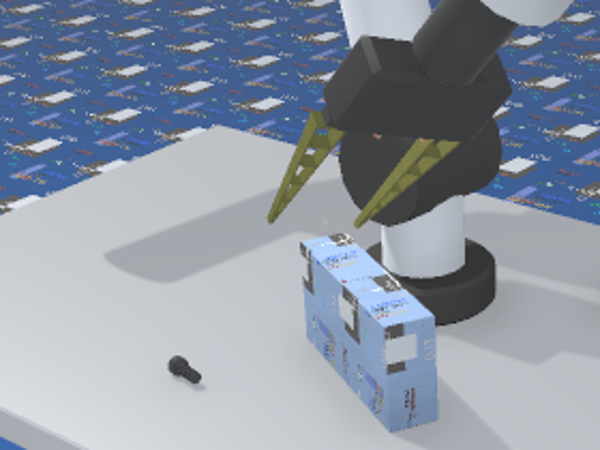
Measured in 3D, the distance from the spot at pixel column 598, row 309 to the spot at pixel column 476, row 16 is 0.48 metres.
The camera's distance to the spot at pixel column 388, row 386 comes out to 1.12 metres.
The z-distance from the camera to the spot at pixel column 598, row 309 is 1.29 metres.
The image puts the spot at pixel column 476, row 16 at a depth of 0.87 metres.
